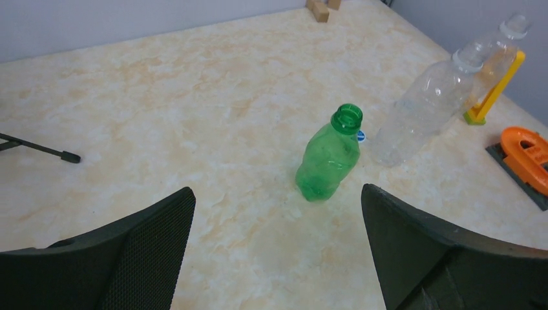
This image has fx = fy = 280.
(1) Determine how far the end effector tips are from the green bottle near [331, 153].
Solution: About 0.170 m
